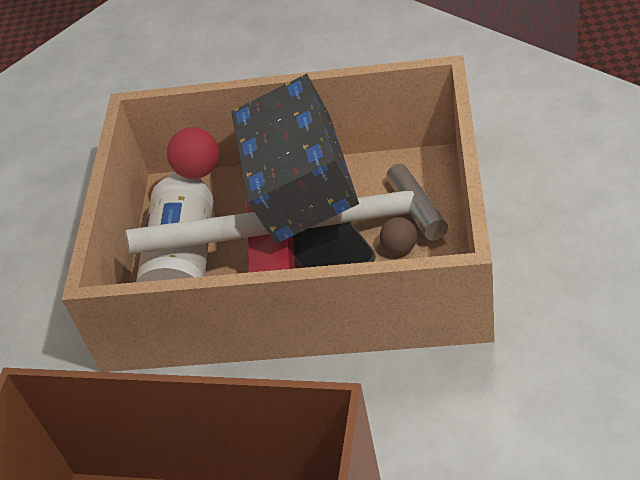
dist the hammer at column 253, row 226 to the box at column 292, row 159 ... 9 cm
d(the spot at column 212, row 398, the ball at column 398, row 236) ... 32 cm
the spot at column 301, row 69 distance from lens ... 130 cm
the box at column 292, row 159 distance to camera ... 97 cm
